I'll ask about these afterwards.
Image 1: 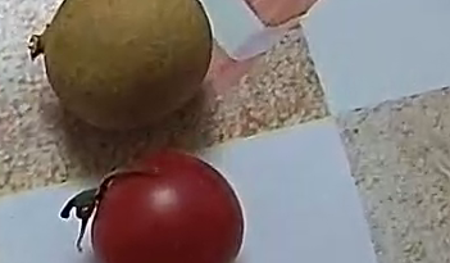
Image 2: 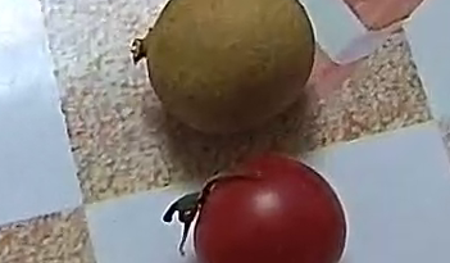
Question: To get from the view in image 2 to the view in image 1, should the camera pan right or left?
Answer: right

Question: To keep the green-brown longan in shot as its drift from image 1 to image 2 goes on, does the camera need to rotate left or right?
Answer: right

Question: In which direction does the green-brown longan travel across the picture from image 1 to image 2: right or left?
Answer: right

